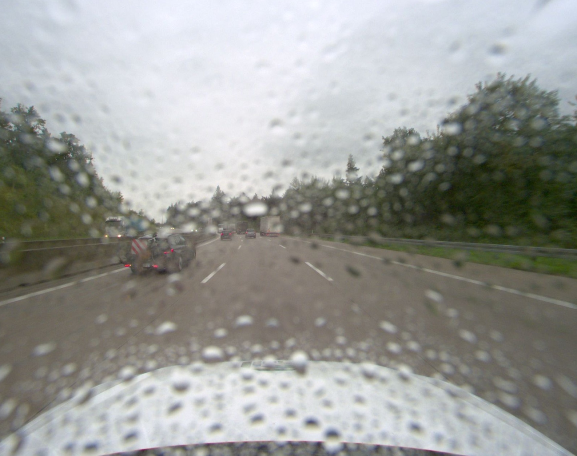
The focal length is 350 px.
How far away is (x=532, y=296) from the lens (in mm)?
7759

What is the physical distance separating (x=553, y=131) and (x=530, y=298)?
18675 mm

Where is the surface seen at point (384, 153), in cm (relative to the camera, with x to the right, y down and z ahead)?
(930, -725, 3563)

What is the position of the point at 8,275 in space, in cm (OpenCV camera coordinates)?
(-771, 128, 920)

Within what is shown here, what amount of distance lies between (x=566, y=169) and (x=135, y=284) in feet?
62.2

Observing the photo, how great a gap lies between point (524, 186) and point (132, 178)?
807 inches

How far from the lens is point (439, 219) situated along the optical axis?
3252 cm

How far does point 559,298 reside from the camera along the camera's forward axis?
7636 mm

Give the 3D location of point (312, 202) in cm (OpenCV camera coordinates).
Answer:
(477, -529, 7451)

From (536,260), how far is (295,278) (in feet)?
28.8

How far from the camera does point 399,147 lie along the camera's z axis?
34.5 meters

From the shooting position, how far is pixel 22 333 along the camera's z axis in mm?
5123

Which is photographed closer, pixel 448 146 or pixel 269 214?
pixel 448 146

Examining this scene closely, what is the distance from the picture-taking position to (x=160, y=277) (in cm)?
1042

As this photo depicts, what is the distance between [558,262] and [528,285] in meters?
4.11

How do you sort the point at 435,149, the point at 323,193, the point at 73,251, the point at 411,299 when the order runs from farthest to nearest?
the point at 323,193 → the point at 435,149 → the point at 73,251 → the point at 411,299

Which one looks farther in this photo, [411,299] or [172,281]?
[172,281]

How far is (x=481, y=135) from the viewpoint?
2317 cm

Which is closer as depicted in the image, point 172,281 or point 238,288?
point 238,288

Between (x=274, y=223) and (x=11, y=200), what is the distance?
42940 millimetres

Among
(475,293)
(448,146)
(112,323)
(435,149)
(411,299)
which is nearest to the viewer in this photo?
(112,323)

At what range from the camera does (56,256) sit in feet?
30.2

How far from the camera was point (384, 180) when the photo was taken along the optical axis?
35346 millimetres
